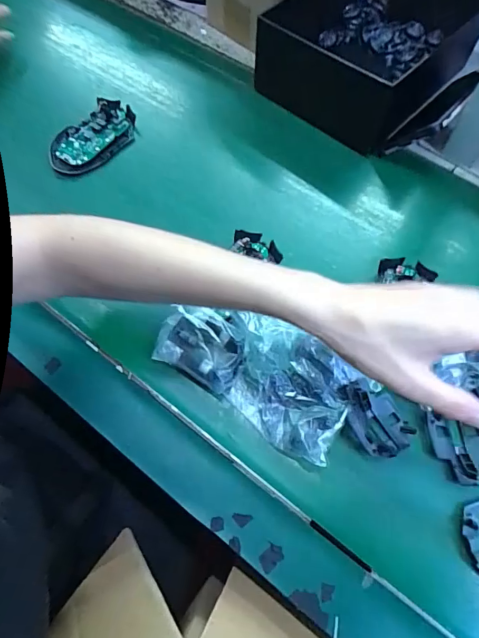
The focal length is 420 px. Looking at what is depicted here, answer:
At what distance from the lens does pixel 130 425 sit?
14.18 inches

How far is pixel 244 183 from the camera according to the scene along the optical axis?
0.481m

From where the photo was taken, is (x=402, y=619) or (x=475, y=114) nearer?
(x=402, y=619)

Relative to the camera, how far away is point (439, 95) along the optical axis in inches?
21.41

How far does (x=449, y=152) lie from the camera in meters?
0.487

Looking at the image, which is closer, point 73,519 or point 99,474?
point 73,519

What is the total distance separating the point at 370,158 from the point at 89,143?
1.060ft

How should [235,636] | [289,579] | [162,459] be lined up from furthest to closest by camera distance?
[162,459] → [289,579] → [235,636]

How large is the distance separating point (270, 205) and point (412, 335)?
0.273m

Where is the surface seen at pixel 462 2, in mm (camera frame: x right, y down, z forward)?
(286, -405, 537)

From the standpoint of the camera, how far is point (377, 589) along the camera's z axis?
0.311 m

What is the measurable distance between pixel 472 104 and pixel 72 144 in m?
0.431

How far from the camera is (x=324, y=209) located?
0.461 meters

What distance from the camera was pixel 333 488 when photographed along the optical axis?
0.360 m

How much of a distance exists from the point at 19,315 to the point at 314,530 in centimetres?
31.6

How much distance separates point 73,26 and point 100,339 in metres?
0.463

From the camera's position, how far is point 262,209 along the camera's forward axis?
0.475 m

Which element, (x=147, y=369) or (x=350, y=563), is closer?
(x=350, y=563)

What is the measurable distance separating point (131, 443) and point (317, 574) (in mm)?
178

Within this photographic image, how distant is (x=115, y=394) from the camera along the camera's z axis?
1.212 feet

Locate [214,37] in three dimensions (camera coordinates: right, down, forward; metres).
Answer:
(-0.034, -0.382, 0.570)

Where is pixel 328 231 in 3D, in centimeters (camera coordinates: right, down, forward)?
(9.8, -9.6, 46.0)

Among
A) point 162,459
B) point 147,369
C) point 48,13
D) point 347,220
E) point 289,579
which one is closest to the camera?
point 289,579
